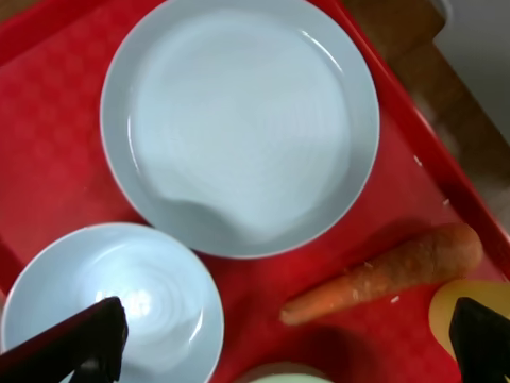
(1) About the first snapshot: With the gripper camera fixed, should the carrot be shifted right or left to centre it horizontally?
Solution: Left
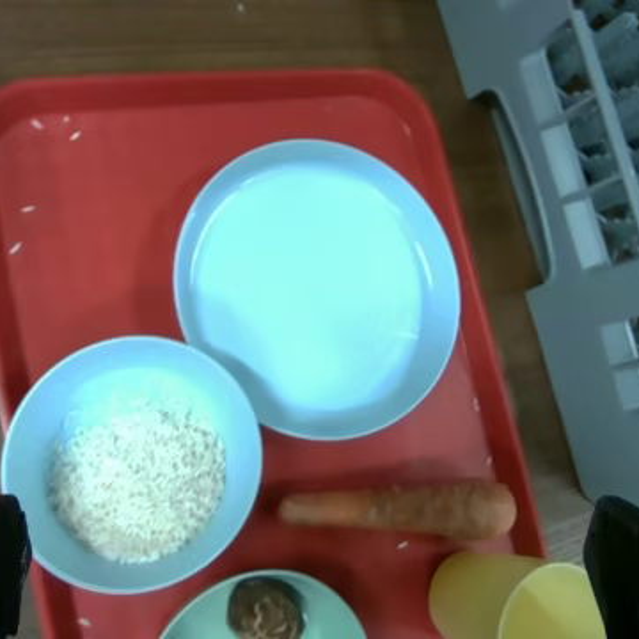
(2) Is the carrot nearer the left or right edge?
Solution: Right
